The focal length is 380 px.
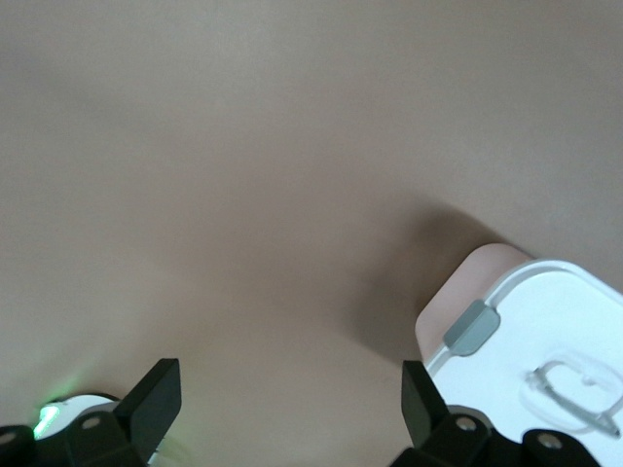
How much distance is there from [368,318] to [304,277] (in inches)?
4.74

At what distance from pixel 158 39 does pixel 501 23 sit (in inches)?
16.65

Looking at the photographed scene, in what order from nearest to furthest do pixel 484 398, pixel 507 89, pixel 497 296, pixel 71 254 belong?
pixel 497 296, pixel 484 398, pixel 507 89, pixel 71 254

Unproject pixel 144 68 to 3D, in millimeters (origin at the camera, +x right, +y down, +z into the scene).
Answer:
(-216, -215, 475)

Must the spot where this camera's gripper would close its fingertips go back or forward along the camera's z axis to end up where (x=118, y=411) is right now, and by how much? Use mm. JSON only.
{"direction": "back", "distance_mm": 47}

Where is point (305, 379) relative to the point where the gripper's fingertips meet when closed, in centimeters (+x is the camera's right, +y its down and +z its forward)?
(-0.5, 17.3, 45.8)

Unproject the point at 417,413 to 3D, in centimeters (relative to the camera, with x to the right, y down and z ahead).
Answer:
(3.4, 5.9, 12.6)

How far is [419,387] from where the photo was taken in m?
0.126

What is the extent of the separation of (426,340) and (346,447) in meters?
0.294

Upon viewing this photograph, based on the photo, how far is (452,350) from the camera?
0.418 metres

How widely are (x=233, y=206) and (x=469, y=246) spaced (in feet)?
1.129

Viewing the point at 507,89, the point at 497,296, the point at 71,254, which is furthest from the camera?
the point at 71,254

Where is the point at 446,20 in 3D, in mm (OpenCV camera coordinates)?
(160, -264, 455)

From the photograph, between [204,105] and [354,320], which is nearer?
[204,105]

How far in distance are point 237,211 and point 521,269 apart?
0.362 m

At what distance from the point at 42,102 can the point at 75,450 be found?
1.792 ft

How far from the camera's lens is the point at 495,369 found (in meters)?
0.429

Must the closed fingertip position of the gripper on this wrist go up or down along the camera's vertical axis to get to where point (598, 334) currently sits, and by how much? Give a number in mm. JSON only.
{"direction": "down", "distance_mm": 45}

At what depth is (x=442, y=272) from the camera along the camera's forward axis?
22.01 inches

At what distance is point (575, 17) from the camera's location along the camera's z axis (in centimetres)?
45.3

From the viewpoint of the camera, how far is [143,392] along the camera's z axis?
122 mm

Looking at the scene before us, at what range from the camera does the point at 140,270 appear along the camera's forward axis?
0.563 metres

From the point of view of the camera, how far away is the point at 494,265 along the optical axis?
45.1 centimetres

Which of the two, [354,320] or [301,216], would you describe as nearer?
[301,216]

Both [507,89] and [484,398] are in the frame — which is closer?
[484,398]

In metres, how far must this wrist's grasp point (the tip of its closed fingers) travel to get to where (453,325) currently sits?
0.316

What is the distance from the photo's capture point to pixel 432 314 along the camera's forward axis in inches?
20.67
